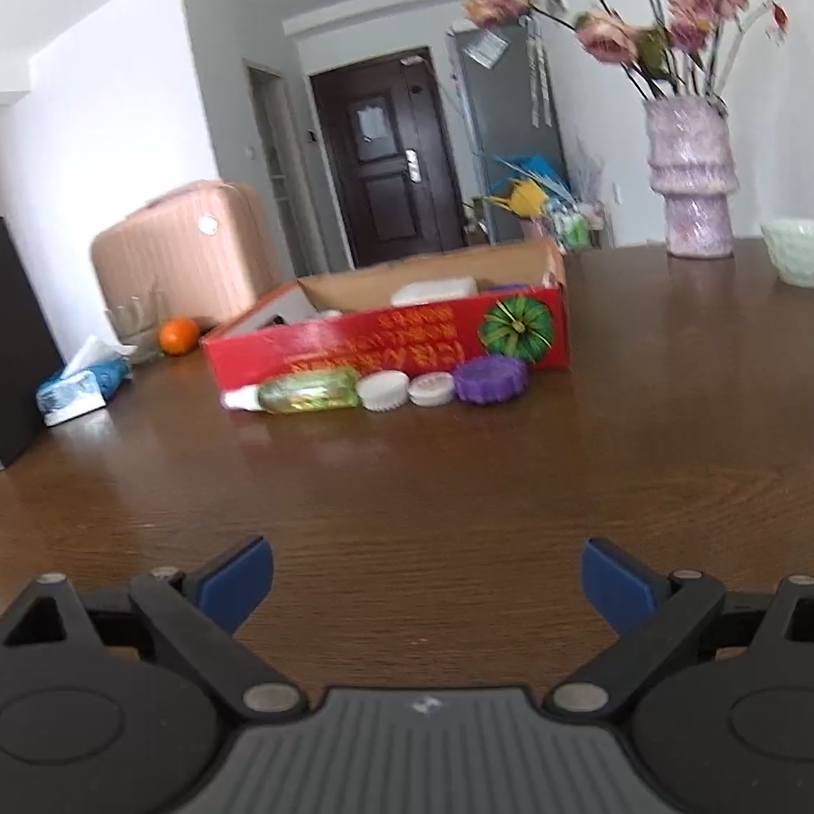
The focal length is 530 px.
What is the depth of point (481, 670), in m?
0.19
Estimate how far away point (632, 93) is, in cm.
134.9
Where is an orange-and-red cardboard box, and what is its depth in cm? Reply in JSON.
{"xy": [279, 338], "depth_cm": 44.0}
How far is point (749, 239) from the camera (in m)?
0.72
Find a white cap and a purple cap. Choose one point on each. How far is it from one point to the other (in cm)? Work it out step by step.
White cap: pixel (382, 392), depth ~ 41.0 cm
Purple cap: pixel (491, 379), depth ~ 37.2 cm
Difference across the image ~ 8.1 cm
Depth difference = 41.0 - 37.2 = 3.8 cm
Distance = sqrt(difference across the image**2 + depth difference**2) = sqrt(8.1**2 + 3.8**2) = 8.9 cm
